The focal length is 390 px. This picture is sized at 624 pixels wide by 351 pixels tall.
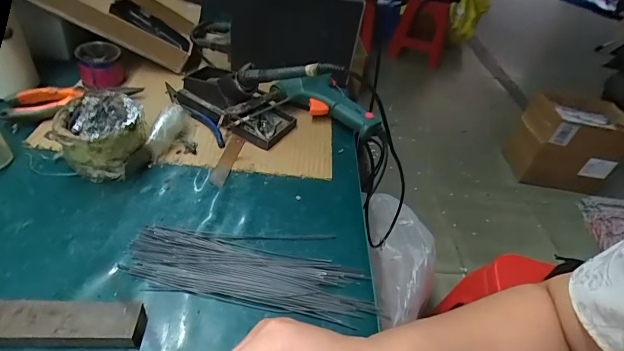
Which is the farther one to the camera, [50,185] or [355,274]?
[50,185]

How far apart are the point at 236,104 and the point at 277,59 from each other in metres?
0.397

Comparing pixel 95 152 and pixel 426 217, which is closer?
pixel 95 152

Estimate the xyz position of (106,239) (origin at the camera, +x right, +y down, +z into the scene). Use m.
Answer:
(-0.198, 0.062, 0.371)

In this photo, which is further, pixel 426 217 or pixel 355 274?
pixel 426 217

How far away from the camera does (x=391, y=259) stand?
754mm

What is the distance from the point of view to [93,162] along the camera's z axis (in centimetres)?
41.6

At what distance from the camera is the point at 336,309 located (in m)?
0.336

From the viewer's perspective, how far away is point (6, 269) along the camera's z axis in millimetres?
339

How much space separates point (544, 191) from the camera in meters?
1.717

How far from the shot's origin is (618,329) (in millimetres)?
255

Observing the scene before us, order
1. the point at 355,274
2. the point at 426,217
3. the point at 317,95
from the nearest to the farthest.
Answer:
1. the point at 355,274
2. the point at 317,95
3. the point at 426,217

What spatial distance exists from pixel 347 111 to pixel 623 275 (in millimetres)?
355

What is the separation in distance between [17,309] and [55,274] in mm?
47

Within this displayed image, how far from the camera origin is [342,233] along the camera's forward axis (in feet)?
1.322

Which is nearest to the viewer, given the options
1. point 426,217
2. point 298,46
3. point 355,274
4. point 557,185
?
point 355,274

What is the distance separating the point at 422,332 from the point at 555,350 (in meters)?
0.112

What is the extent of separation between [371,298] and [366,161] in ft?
1.300

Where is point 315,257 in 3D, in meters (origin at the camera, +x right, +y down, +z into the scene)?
(0.004, 0.080, 0.376)

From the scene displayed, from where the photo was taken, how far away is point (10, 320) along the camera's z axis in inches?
11.41

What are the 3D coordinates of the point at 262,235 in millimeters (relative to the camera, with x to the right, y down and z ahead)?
(-50, 61, 390)

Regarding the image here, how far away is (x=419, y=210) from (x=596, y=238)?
709 millimetres

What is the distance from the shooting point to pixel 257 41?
2.734ft
